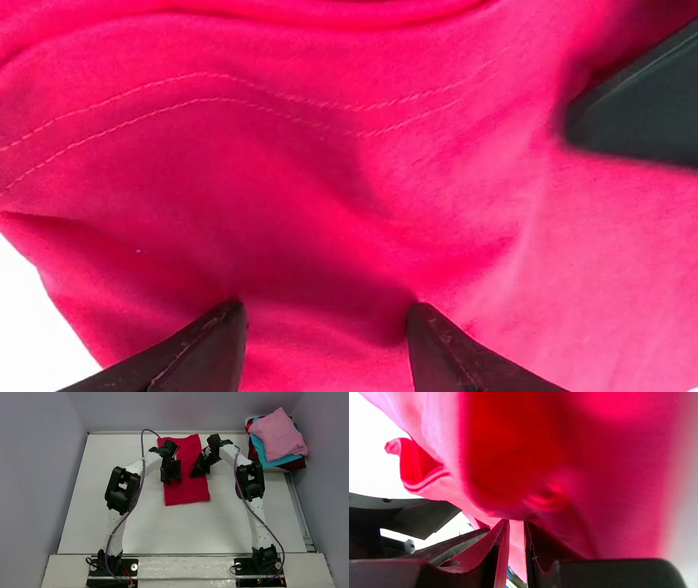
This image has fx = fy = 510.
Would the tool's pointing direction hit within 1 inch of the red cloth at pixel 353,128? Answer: no
